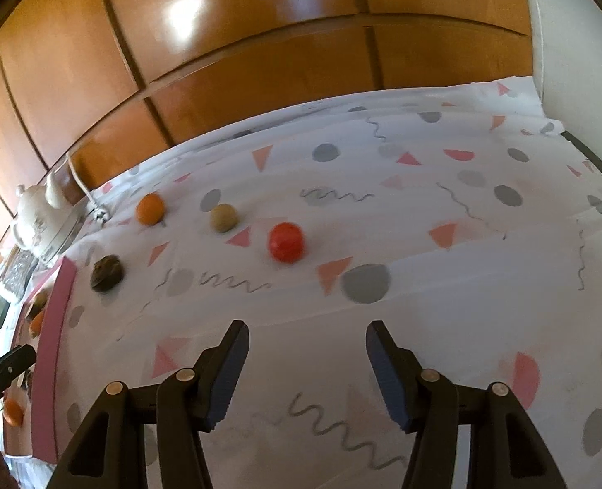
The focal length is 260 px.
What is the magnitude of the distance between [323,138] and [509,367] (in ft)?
0.889

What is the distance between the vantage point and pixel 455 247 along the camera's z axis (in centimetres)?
15.1

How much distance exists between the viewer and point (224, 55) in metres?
0.308

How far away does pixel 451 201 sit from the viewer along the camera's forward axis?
0.595ft

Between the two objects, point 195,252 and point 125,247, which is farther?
point 125,247

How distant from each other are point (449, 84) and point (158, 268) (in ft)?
1.708

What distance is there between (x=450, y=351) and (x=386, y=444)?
58 mm

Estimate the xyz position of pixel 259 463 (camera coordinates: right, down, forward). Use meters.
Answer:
(-0.022, 0.109, 0.091)

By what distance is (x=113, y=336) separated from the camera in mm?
171

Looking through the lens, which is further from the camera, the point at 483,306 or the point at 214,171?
the point at 214,171

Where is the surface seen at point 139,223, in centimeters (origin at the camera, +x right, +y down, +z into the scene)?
(-21.2, -3.0, 28.6)

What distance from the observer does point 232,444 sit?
10.0 centimetres

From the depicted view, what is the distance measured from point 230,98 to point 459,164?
1.160 ft

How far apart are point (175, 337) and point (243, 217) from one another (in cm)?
12.5

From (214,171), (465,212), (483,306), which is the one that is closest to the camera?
(483,306)

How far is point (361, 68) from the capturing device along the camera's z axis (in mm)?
331

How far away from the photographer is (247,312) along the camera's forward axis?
0.162 meters

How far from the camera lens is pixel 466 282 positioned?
0.431 ft

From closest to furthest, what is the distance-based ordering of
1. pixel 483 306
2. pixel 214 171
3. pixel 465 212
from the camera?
pixel 483 306, pixel 465 212, pixel 214 171

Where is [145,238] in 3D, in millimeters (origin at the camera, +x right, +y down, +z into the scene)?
(-185, -9, 263)

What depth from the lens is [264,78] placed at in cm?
34.3

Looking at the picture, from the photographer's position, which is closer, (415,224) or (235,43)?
(415,224)

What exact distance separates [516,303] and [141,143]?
57.2 cm
